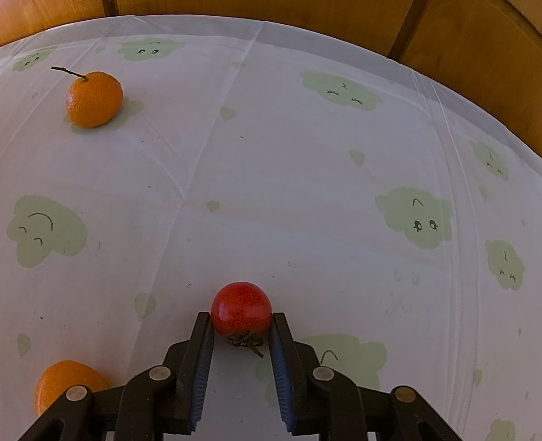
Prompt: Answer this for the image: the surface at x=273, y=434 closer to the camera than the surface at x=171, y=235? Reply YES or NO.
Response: YES

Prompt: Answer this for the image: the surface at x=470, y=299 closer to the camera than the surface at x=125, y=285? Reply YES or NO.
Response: NO

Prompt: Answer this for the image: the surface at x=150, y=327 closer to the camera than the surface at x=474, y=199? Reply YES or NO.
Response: YES

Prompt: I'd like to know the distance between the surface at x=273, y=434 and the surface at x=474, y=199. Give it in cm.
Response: around 22.8 cm

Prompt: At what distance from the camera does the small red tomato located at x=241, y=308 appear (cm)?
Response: around 10.5 cm

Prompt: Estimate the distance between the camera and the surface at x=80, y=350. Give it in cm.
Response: around 9.9 cm

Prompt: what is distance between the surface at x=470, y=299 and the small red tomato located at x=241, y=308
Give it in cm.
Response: around 15.9 cm

